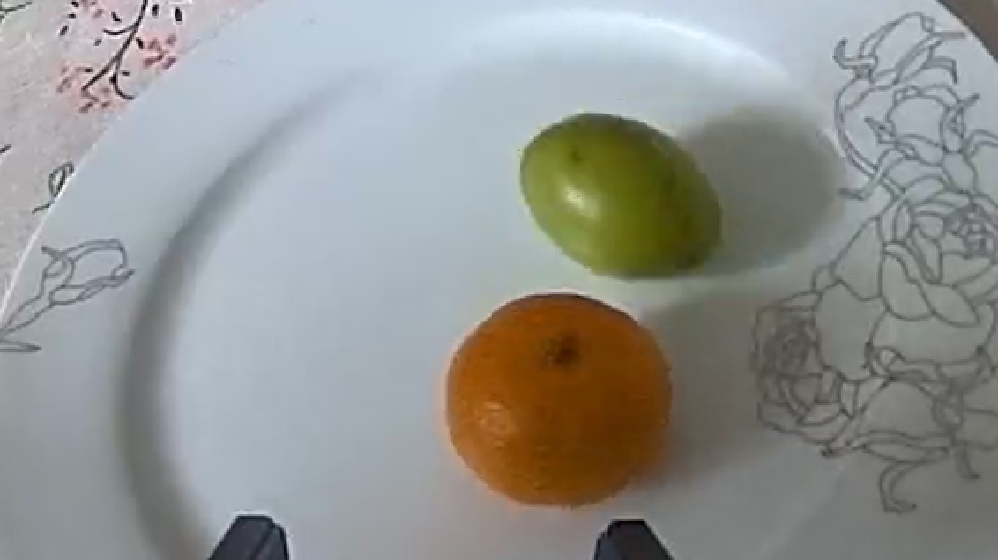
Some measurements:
**Question:** Counting pixel rows from the top of the image, which of the green fruit near (x=621, y=198) or the orange fruit near (x=561, y=390) has the higher row index?
**Answer:** the orange fruit

**Question:** In pixel coordinates with the origin at the top-left and y increasing downward, which has the larger y value: the orange fruit near (x=561, y=390) or the green fruit near (x=621, y=198)?
**Answer:** the orange fruit

